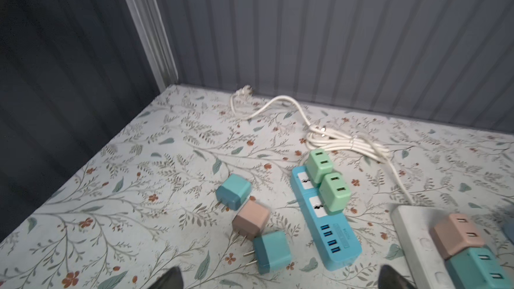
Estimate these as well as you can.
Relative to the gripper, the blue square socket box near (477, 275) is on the right.
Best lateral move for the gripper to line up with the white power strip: right.
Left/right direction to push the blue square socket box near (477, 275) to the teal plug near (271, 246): left.
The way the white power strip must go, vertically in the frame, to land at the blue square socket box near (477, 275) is down.
